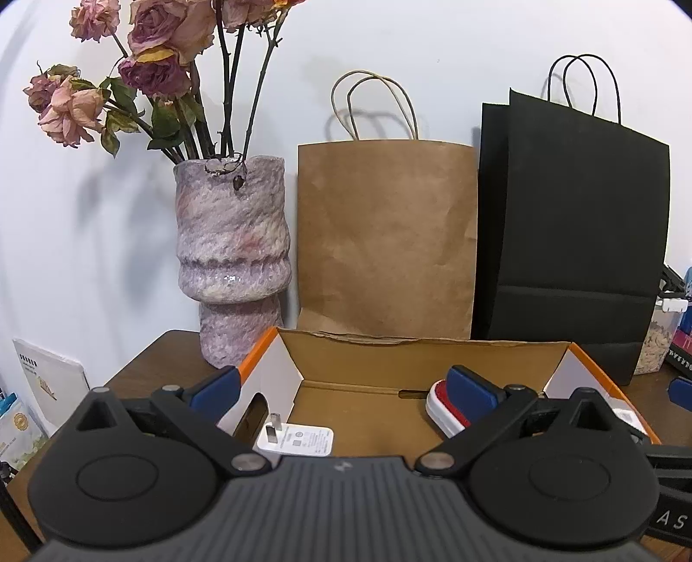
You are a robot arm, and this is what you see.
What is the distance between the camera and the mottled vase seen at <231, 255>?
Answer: Roughly 29.6 cm.
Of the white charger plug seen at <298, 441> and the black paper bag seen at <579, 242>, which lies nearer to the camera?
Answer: The white charger plug.
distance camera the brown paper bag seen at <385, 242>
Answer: Roughly 33.7 cm.
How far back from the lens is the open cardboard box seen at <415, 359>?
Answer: Roughly 31.5 cm.
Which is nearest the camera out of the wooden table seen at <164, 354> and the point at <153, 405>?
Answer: The point at <153, 405>.
